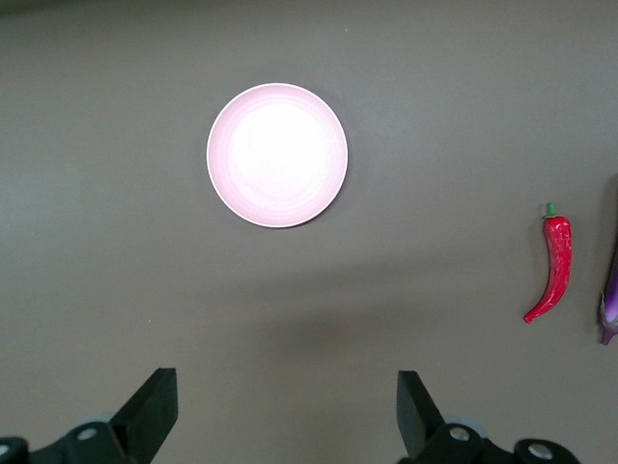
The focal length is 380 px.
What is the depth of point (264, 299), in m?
0.568
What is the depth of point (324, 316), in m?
0.567
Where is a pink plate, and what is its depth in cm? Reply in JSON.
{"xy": [277, 147], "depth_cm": 53.1}
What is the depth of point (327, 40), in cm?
51.3
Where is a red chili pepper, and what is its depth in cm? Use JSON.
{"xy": [556, 224], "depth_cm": 51.5}
